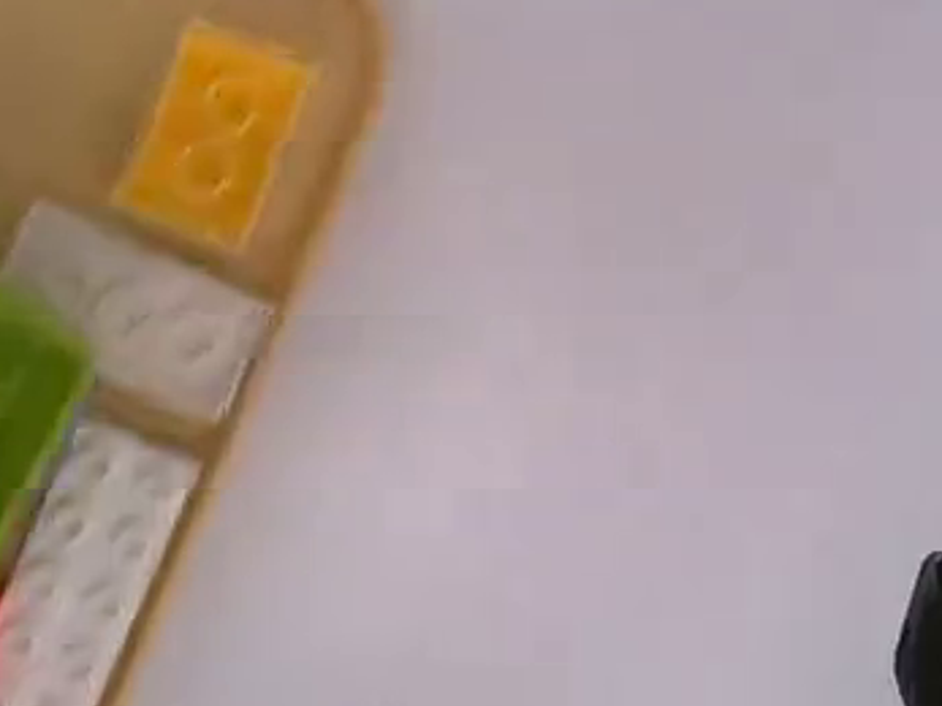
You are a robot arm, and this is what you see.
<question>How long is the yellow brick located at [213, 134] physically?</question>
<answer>5.0 cm.</answer>
